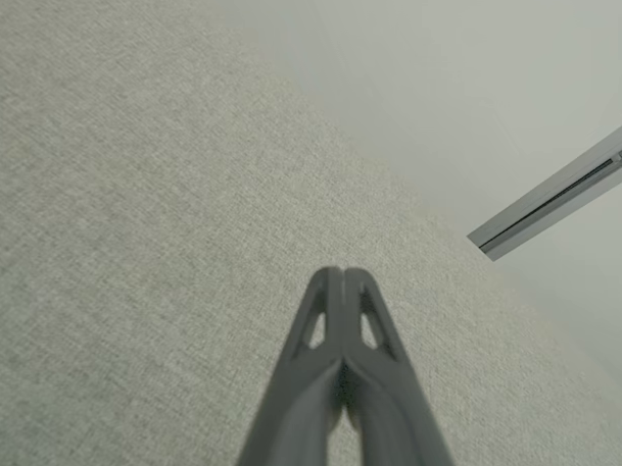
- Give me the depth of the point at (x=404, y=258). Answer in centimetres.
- 31 cm.
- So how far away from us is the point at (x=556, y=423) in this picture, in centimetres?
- 31 cm.
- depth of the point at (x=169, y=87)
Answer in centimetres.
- 27 cm.
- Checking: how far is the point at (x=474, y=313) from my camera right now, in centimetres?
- 33 cm.
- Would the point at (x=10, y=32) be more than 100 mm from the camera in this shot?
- Yes.
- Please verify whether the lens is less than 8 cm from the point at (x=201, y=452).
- No.
